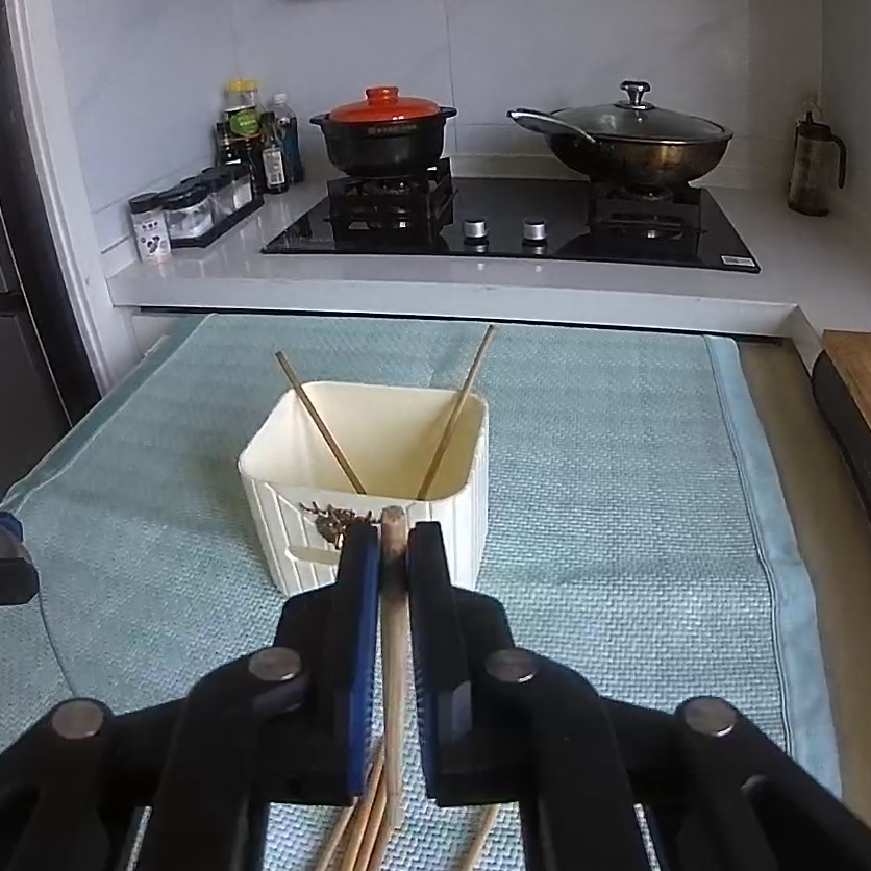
Input: Could you tell me whether the red-lidded pot would fit into a gap 10 in wide? Return JSON.
Output: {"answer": true}
Input: camera to the wooden chopstick at column 315, row 411 distance pls
[inches] Return JSON.
Output: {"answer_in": 20.0}
